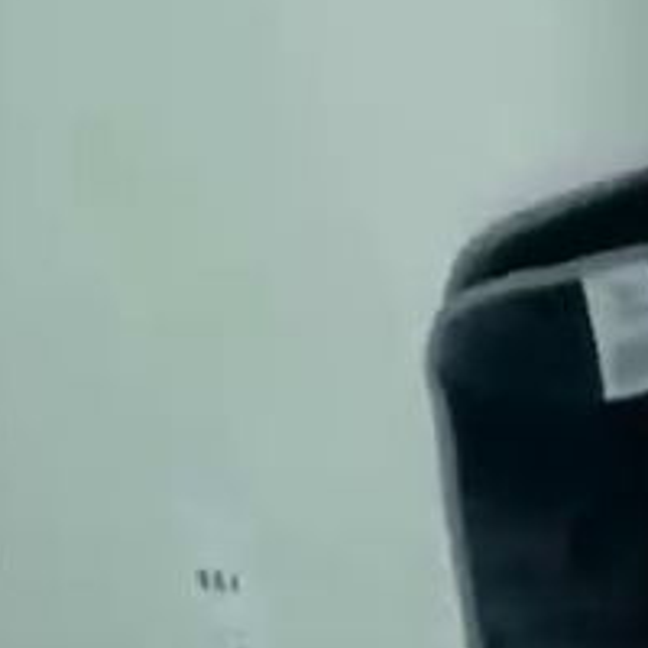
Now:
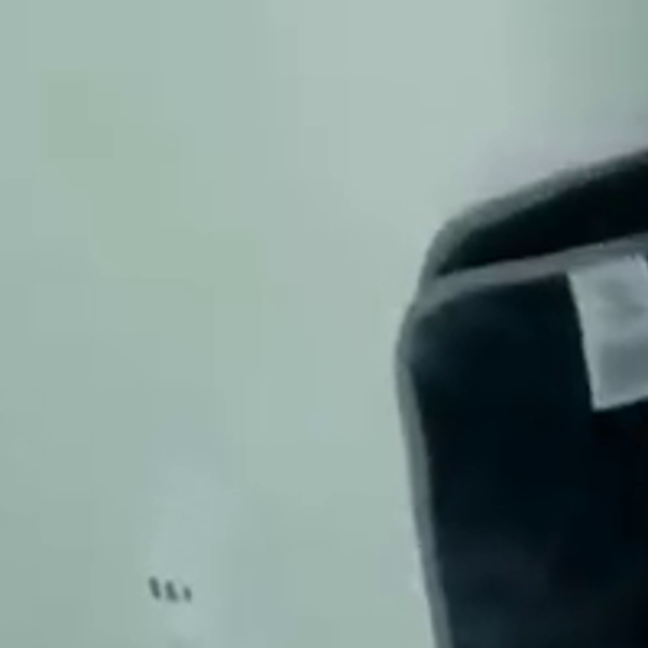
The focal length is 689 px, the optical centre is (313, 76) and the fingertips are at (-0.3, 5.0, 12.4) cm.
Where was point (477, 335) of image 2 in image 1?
[501, 338]
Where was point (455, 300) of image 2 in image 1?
[481, 305]
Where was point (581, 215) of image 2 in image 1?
[594, 227]
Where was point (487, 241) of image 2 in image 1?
[509, 252]
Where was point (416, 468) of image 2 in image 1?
[444, 463]
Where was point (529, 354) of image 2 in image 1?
[547, 354]
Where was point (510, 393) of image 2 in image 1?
[530, 391]
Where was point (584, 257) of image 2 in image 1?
[596, 263]
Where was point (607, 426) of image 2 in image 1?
[620, 420]
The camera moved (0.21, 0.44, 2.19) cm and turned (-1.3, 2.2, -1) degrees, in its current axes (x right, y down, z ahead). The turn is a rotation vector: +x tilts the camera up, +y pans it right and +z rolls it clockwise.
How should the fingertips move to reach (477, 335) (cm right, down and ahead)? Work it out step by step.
In image 1: (501, 338)
Lens distortion: too large to triangulate
Depth by eye: about 22.2 cm
Right of the camera: about 5.7 cm
Down from the camera: about 9.0 cm
Offset = (right, down, depth) - fingertips = (5.7, 9.0, 22.2) - (-0.3, 5.0, 12.4) = (6.0, 4.0, 9.8) cm
Between the fingers? no
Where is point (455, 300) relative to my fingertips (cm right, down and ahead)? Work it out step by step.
In image 1: (481, 305)
Lens distortion: too large to triangulate
Depth by eye: about 22.8 cm
Right of the camera: about 5.0 cm
Down from the camera: about 7.8 cm
Offset = (right, down, depth) - fingertips = (5.0, 7.8, 22.8) - (-0.3, 5.0, 12.4) = (5.3, 2.8, 10.4) cm
Between the fingers? no
